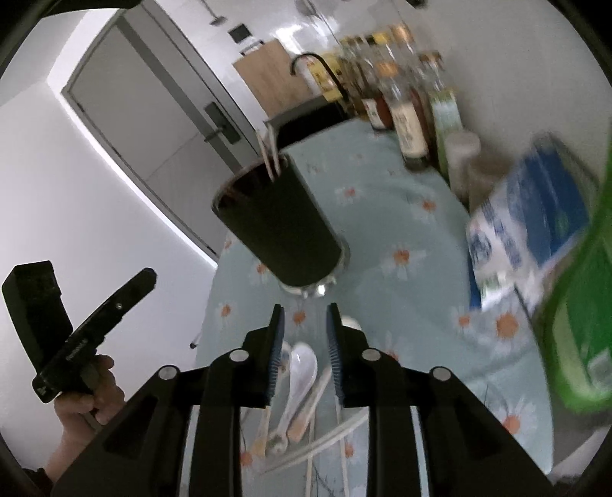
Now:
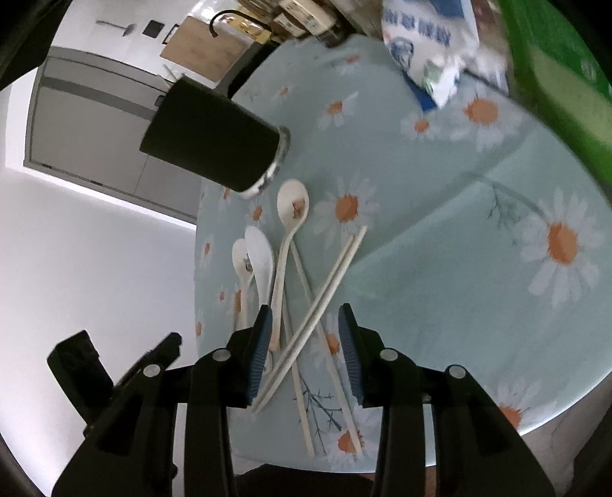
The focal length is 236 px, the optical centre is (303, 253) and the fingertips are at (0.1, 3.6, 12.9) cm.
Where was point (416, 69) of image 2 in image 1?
[482, 273]
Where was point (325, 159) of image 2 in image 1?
[380, 307]
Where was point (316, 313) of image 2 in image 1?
[343, 431]
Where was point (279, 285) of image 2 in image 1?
[316, 400]
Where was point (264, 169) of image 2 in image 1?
[318, 278]
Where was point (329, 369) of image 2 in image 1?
[341, 466]
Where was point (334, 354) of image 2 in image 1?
[348, 457]
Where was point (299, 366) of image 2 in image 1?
[314, 459]
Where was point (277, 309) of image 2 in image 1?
[307, 416]
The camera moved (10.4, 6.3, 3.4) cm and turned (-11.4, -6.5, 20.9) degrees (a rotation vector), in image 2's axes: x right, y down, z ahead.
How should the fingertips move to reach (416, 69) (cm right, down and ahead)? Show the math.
Match in image 1: (482, 273)
Lens distortion: too large to triangulate
Depth ~ 13.1 cm
Right of the camera ~ 9.3 cm
Down from the camera ~ -15.1 cm
From the fingertips = (right, down, depth) - fingertips = (9.3, -15.1, 13.1) - (0.1, 3.6, 12.9) = (9.2, -18.7, 0.2) cm
Would the fingertips close on that exact spot? no
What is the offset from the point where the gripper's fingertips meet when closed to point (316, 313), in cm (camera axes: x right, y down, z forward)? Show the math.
Match in image 1: (343, 431)
Lens distortion: too large to triangulate
Depth ~ 17.0 cm
Right of the camera = (x - centre x) * depth / focal length = (316 - 303) * 17.0 / 236 = 0.9 cm
Down from the camera = (y - centre y) * depth / focal length = (313 - 253) * 17.0 / 236 = 4.3 cm
From the fingertips = (right, down, depth) - fingertips = (0.9, 4.3, 17.0) - (0.1, 3.6, 12.9) = (0.8, 0.7, 4.1) cm
Would the fingertips close on that exact spot? no
